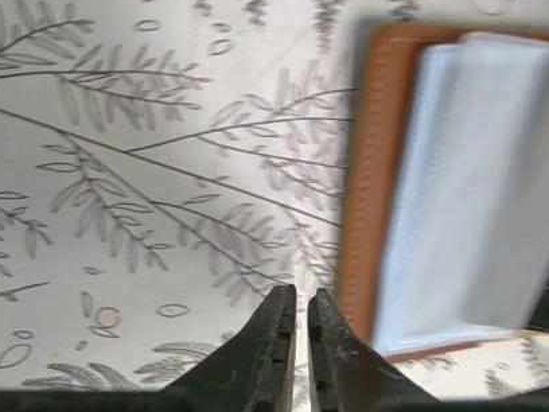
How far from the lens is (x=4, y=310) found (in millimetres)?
140

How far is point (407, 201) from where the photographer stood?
0.507 ft

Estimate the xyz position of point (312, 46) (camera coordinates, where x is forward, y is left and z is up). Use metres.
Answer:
(0.142, -0.010, 0.039)

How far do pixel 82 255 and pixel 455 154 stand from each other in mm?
98

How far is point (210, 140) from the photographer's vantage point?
14.2cm

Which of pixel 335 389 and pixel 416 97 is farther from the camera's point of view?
pixel 416 97

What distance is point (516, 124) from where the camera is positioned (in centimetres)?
15.5

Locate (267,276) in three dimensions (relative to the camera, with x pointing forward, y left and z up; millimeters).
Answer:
(160, 2, -20)

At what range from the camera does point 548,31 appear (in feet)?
0.534

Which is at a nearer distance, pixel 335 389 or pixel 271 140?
pixel 335 389

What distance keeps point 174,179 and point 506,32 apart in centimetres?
9.9

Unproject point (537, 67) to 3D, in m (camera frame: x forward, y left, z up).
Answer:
(0.150, -0.070, 0.037)

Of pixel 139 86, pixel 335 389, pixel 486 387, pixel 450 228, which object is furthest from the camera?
pixel 486 387

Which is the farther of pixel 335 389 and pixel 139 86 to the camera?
pixel 139 86

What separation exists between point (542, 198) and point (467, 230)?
0.080ft

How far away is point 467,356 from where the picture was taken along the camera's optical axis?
0.651 ft

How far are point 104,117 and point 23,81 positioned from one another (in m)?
0.018

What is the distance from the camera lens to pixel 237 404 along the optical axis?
0.074 m

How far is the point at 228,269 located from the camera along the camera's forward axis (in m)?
0.155

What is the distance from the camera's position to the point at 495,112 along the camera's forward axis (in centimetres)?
15.1

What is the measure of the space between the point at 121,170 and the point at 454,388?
14.0cm

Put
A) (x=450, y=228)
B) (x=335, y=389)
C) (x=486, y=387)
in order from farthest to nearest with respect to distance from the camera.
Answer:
(x=486, y=387) → (x=450, y=228) → (x=335, y=389)

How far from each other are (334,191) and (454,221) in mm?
36
